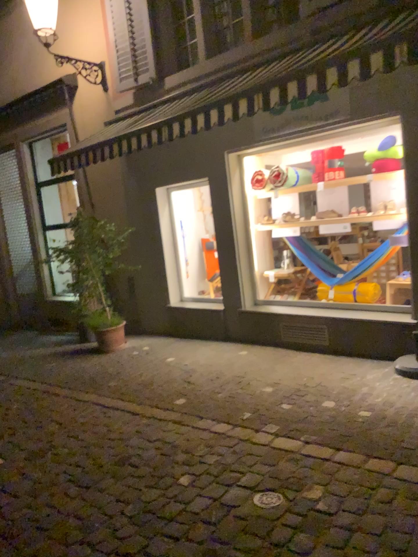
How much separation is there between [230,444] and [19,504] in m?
1.45

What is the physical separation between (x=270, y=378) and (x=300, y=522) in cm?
213

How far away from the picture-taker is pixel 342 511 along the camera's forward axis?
2.50 m

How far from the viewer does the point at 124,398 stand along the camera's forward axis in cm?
465

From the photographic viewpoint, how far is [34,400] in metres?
4.94

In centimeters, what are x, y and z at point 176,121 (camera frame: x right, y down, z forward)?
(-31, -148, 460)

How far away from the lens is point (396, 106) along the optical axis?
4.35 m

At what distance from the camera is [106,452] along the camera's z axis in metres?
3.53

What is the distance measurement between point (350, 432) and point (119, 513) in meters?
1.66

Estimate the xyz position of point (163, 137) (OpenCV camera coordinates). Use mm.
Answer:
(-460, -1394, 4805)

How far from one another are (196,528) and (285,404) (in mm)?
1626

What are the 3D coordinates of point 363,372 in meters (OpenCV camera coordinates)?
(1.45, 0.93, 4.36)

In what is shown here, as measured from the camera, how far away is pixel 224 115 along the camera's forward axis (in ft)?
13.6

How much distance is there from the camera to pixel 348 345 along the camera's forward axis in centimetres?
497

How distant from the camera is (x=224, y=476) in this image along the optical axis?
2.98 metres

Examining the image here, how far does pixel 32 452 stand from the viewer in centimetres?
371

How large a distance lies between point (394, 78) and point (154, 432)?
3.76m
